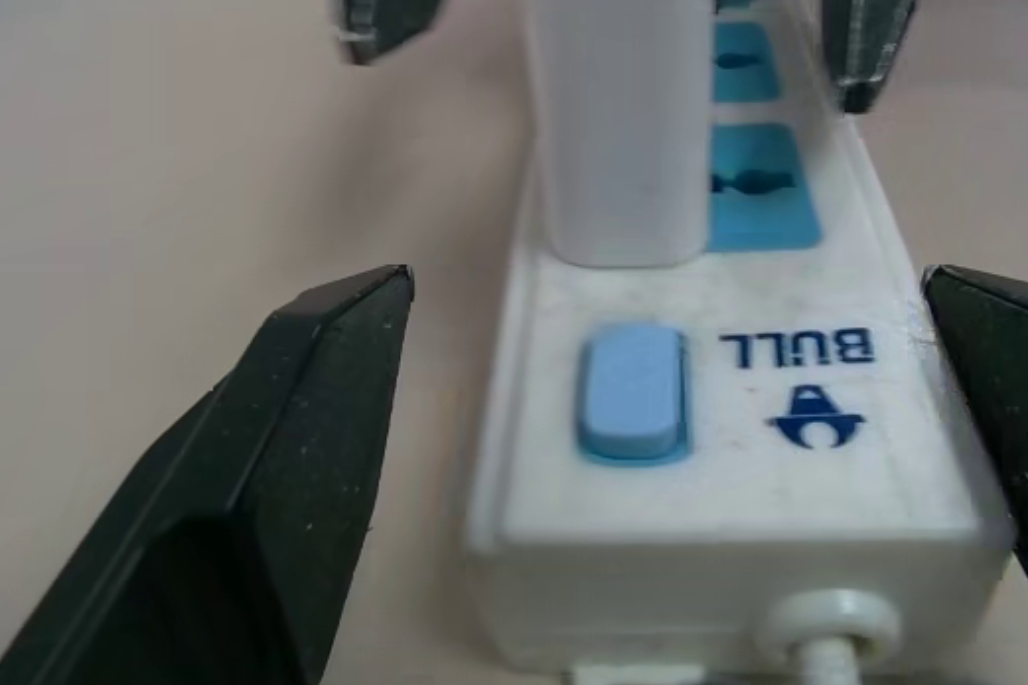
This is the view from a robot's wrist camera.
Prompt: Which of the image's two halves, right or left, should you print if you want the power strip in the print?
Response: right

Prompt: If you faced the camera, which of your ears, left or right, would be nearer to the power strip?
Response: left

